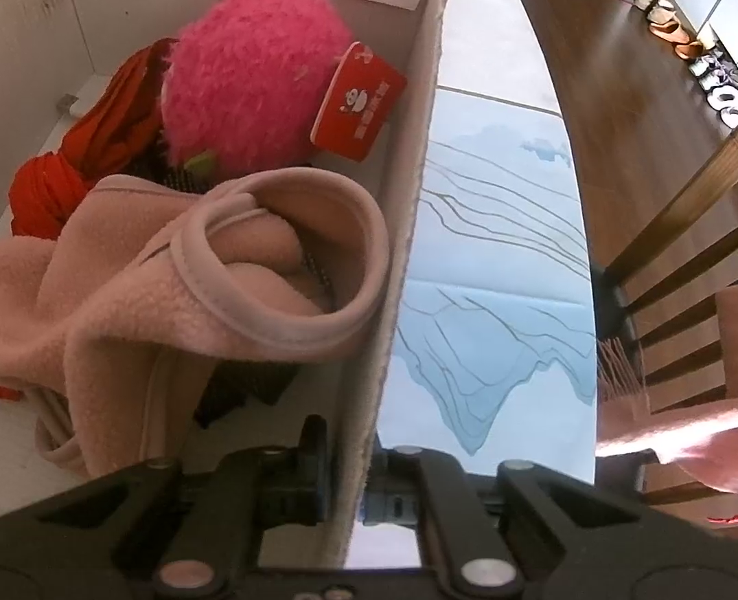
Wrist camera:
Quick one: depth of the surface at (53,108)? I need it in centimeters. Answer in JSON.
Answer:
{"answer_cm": 25.1}
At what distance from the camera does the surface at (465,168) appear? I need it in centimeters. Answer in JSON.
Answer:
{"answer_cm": 29.1}
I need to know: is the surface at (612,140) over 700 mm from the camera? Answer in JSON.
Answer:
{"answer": true}
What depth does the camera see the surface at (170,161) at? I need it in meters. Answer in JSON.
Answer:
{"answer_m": 0.193}
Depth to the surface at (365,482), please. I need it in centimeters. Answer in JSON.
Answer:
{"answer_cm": 9.6}
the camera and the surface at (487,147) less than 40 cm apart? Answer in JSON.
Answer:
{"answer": true}
